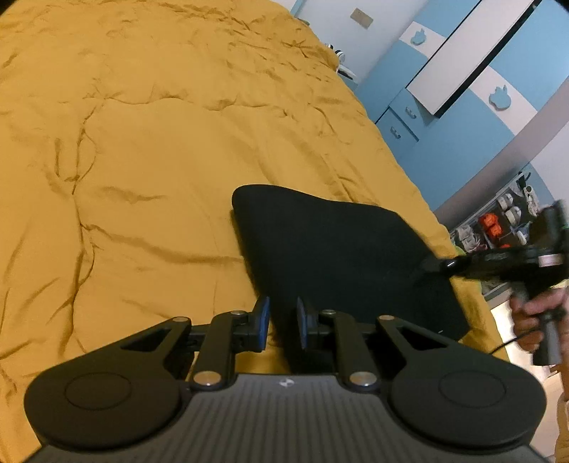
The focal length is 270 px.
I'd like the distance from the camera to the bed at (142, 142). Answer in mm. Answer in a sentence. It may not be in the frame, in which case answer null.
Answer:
The bed at (142, 142) appears at a camera distance of 244 mm.
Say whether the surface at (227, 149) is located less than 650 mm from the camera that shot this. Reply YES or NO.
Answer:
YES.
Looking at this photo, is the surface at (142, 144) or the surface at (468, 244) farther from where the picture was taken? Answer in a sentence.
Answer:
For the surface at (142, 144) versus the surface at (468, 244), the deeper object is the surface at (468, 244).
